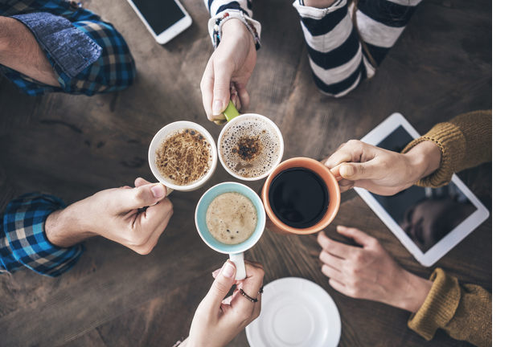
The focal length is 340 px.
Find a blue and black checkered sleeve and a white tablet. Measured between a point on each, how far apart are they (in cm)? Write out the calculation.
Blue and black checkered sleeve: pixel (18, 238), depth ≈ 49.7 cm
White tablet: pixel (423, 205), depth ≈ 55.5 cm
Gap in the image plane ≈ 62.4 cm
Depth gap = 55.5 − 49.7 = 5.8 cm
Total distance = √(gap in the image plane² + depth gap²) = √(62.4² + 5.8²) = 62.7 cm
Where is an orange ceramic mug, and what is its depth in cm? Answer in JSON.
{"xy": [331, 193], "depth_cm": 41.3}
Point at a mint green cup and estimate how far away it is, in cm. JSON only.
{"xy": [227, 247], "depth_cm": 41.7}
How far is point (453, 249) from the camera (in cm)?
56.1
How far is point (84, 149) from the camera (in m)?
0.580
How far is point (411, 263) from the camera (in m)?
0.560
